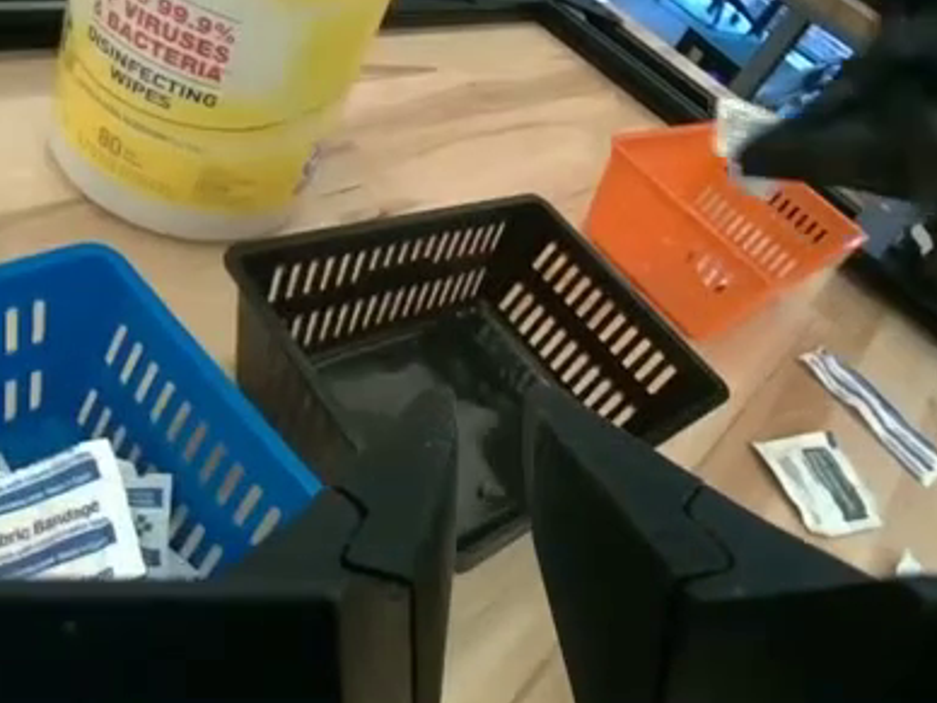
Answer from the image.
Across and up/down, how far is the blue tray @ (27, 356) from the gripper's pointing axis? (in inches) left 4.6 inches, then down 1.3 inches
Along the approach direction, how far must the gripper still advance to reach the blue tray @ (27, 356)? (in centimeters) approximately 9.3 centimeters
